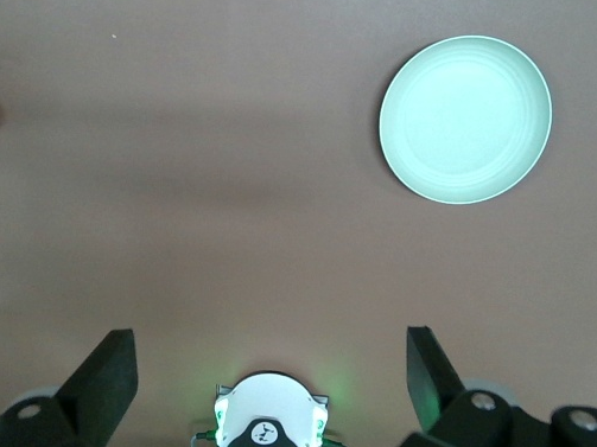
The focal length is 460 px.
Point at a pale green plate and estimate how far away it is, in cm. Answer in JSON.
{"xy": [467, 110], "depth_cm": 61.6}
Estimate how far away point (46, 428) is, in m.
0.097
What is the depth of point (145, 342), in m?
0.747
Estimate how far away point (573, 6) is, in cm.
57.8
